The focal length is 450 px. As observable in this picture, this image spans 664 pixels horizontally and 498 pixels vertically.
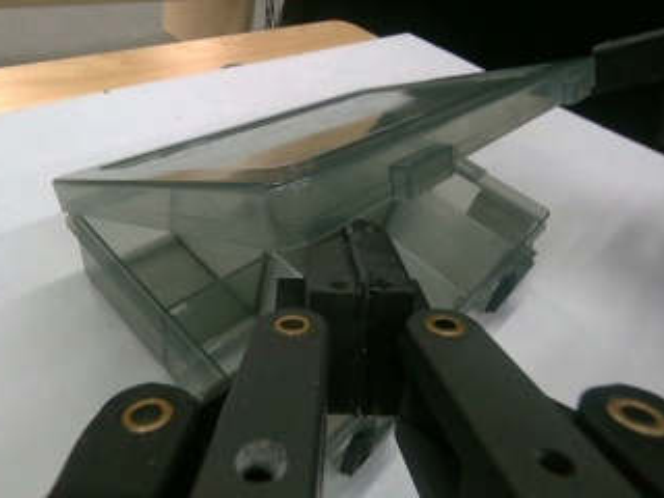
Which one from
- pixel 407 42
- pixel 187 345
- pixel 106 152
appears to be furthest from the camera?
pixel 407 42

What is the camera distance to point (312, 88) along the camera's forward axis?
0.39 metres

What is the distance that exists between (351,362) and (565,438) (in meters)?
0.03

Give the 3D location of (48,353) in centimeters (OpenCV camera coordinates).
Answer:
(-10.8, 4.0, 16.3)

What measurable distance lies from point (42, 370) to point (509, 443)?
6.58 inches

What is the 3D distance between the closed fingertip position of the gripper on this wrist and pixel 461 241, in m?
0.13

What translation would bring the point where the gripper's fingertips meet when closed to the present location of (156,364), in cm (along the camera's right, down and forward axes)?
(-6.9, 4.3, 5.9)

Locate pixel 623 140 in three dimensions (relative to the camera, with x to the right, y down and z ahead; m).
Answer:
(0.279, -0.105, 0.456)

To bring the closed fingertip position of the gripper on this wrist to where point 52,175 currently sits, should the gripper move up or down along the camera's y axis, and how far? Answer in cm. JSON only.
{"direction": "up", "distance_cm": 4.2}

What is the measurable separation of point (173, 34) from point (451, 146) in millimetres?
2299

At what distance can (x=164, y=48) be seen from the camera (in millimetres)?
427

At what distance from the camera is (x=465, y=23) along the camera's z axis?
1.05m

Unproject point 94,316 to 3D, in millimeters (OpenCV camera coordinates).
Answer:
(-99, 28, 179)

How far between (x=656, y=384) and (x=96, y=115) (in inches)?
13.89

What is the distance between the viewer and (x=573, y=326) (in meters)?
0.25

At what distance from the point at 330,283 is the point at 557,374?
18.6cm

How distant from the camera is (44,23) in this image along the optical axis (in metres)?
1.85

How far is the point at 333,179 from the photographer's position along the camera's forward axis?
3.52 inches

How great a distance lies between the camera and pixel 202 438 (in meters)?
0.06

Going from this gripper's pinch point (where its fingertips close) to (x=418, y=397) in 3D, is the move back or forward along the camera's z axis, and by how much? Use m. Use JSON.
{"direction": "back", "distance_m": 0.040}

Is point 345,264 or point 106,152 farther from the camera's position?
point 106,152

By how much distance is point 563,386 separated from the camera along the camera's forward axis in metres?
0.22

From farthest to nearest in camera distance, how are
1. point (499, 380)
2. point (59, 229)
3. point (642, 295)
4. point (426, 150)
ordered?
point (642, 295), point (59, 229), point (426, 150), point (499, 380)

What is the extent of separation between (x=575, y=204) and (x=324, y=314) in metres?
0.33

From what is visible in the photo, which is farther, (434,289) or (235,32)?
(235,32)

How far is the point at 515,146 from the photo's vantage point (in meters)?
0.40

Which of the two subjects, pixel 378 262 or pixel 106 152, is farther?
pixel 106 152
